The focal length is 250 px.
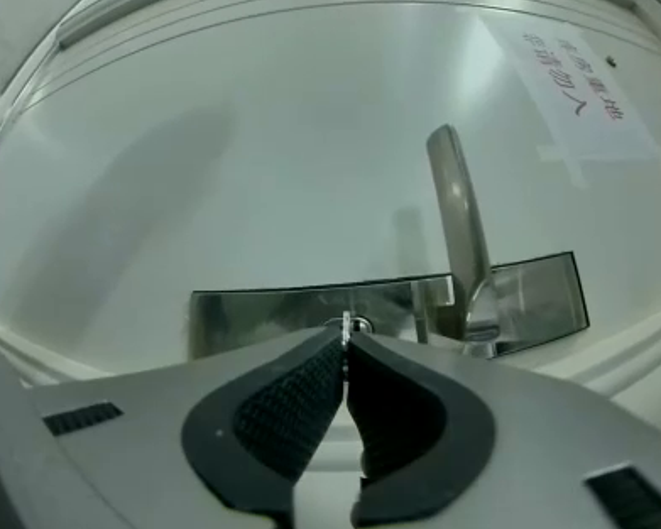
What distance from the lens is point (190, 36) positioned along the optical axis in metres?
0.298

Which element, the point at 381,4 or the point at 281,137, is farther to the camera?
the point at 381,4

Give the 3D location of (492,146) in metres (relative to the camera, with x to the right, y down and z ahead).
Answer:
(0.160, -0.111, 0.201)

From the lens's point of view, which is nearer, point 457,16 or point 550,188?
point 550,188

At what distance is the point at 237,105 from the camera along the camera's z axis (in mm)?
246

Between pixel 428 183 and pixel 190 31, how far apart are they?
19.13 inches

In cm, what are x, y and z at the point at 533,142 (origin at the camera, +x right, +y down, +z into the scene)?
(21.2, -11.7, 19.6)

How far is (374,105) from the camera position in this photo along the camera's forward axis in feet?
0.736

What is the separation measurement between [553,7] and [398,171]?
57.4 cm

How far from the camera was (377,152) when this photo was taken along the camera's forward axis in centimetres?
21.4

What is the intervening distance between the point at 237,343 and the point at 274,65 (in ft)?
1.022

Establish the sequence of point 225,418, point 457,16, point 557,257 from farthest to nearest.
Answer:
1. point 457,16
2. point 557,257
3. point 225,418

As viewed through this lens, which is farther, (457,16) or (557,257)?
(457,16)

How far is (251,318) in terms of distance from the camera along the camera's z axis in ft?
0.644

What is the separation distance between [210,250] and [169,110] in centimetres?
21.0

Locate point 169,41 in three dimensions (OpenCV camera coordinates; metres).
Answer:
(-0.303, -0.372, 0.305)

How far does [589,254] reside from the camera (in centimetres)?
17.2

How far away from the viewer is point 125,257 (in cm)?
22.8

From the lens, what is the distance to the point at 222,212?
0.728 feet

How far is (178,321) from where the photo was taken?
0.209 m

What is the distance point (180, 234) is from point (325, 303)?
0.495 ft

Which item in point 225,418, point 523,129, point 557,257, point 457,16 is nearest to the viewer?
point 225,418

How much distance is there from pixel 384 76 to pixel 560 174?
22.1 centimetres
